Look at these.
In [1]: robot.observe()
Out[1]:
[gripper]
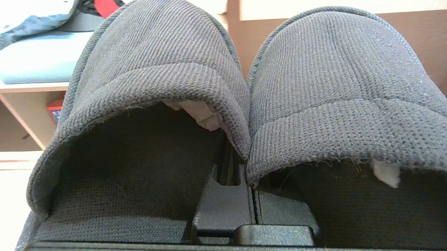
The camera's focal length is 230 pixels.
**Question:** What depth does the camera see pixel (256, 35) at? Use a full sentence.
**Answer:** Pixel (256, 35) has a depth from the camera of 25 inches.

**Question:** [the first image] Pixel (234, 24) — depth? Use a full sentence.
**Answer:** From the lens, pixel (234, 24) is about 24 inches away.

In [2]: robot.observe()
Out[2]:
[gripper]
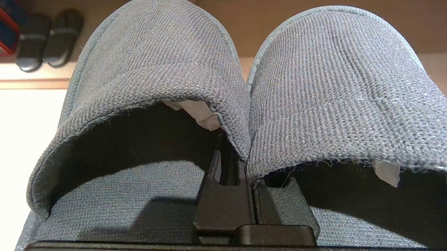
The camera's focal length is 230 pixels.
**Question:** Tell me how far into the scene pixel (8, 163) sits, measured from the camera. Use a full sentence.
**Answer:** Pixel (8, 163) is at a depth of 30 inches.

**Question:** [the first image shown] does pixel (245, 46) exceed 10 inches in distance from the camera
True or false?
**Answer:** true

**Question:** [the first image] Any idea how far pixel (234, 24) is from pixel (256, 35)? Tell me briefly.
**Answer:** Straight-line distance, pixel (234, 24) to pixel (256, 35): 3 inches.

